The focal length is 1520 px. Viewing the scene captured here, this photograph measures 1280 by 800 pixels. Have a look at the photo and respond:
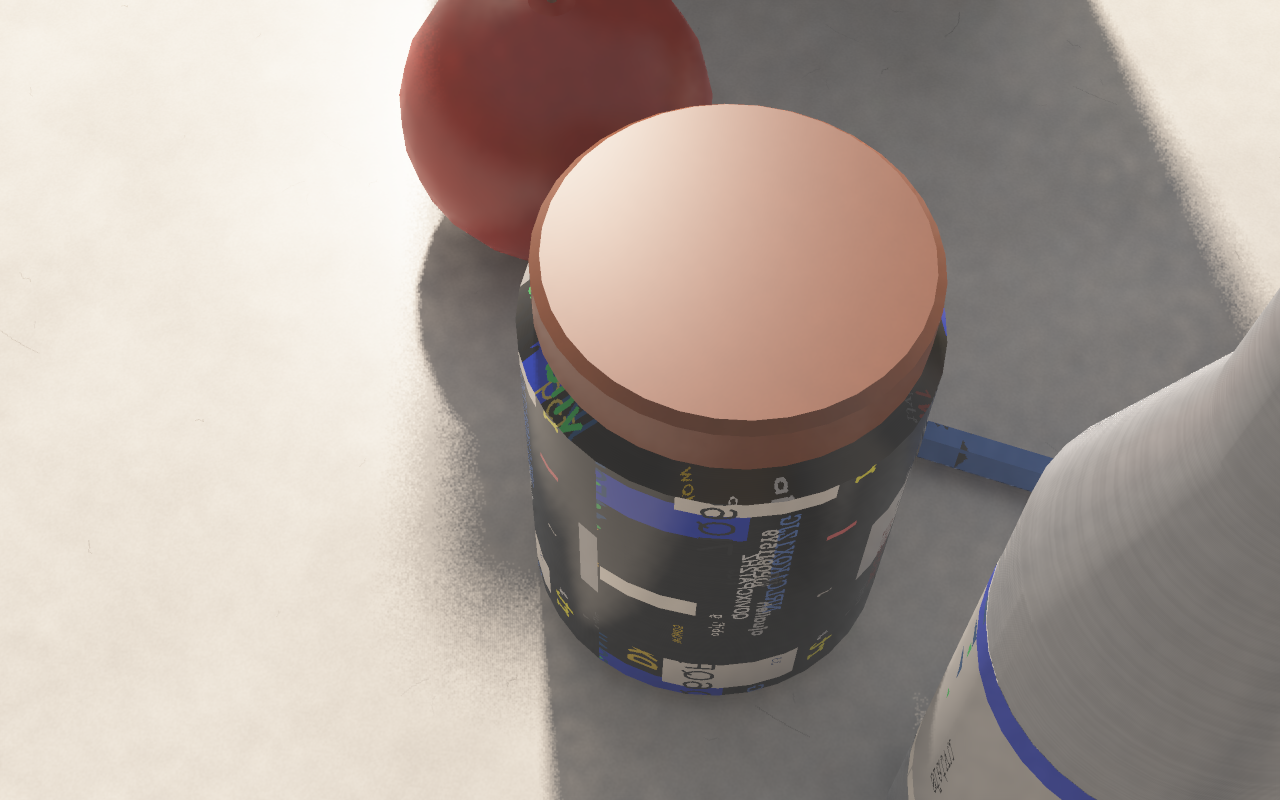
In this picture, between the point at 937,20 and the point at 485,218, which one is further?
the point at 937,20

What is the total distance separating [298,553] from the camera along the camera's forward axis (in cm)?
36.9

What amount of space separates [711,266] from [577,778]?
0.430 feet

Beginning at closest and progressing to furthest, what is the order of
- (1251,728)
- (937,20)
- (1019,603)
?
(1251,728), (1019,603), (937,20)

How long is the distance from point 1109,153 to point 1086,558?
0.269 m

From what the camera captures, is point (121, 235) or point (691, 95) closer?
point (691, 95)

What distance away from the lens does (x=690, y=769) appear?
0.341 meters

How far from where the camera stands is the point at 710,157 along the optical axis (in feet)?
0.938

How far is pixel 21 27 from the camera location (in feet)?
1.522

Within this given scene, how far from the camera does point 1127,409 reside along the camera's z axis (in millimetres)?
215

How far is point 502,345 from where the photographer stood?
0.403 metres

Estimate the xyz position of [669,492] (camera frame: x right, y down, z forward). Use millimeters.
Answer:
(5, 16, 269)

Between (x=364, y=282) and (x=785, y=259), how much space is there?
0.569 feet

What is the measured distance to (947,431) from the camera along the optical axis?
37.9 centimetres

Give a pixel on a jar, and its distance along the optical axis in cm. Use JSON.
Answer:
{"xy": [724, 389], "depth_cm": 25.8}

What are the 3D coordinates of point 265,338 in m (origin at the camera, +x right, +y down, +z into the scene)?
(-0.100, -0.016, 0.403)

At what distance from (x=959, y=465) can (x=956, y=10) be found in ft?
0.556

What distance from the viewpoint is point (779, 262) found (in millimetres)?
273
